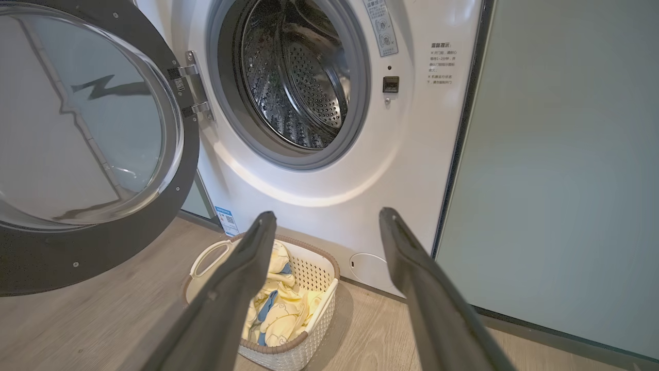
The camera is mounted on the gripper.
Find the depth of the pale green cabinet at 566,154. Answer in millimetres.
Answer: 289 millimetres
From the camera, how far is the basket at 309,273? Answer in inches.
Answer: 23.1 inches
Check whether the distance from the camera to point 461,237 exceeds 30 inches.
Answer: Nope
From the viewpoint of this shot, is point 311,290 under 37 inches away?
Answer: Yep
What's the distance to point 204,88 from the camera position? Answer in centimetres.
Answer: 50.8 centimetres
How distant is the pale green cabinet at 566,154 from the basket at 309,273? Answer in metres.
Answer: 0.505 metres
